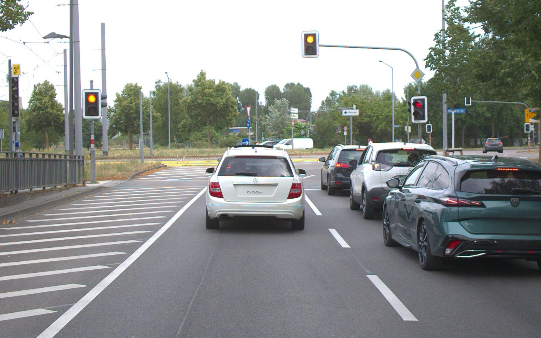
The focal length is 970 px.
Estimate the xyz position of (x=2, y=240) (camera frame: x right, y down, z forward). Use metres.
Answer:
(-4.08, 1.15, 14.84)

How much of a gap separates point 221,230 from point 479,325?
8.79 meters

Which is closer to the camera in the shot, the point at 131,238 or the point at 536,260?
the point at 536,260

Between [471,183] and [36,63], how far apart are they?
78.7ft

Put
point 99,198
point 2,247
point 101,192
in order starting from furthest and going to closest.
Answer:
point 101,192 → point 99,198 → point 2,247

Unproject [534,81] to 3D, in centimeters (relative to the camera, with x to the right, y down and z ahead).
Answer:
(1215, -383, 4410)

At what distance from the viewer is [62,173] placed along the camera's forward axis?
2568 centimetres

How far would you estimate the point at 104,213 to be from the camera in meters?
20.3

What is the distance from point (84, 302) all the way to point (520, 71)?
116 ft

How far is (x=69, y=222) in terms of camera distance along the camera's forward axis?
18151 mm

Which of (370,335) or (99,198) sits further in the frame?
(99,198)

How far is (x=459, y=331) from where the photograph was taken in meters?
8.16

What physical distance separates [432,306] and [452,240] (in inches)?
81.1

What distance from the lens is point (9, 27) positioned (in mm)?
18988

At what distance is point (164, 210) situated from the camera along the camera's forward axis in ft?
70.3

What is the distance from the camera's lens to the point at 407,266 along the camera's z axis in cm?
1273

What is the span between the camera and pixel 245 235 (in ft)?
53.4

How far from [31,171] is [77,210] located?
2.04 meters

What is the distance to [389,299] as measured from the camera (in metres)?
9.87

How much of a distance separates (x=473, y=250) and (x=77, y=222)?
8.99 meters

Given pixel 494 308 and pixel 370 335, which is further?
pixel 494 308

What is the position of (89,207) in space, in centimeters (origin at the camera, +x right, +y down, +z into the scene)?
(-410, 95, 2202)

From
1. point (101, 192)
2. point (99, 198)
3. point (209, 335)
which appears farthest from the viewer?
point (101, 192)
